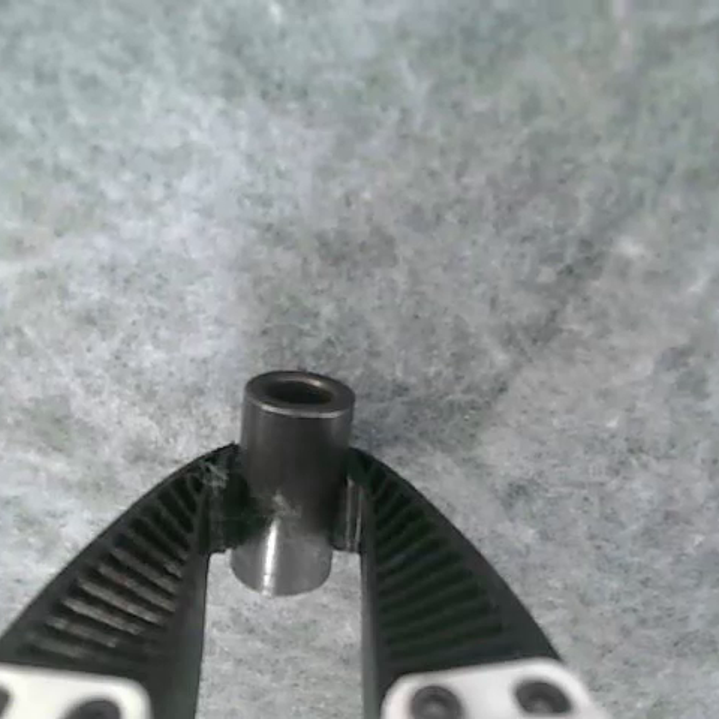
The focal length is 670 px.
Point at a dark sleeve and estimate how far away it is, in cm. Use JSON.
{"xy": [292, 457], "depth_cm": 10.8}
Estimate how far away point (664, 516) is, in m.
0.136
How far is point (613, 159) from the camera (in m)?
0.108
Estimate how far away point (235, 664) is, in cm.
15.6
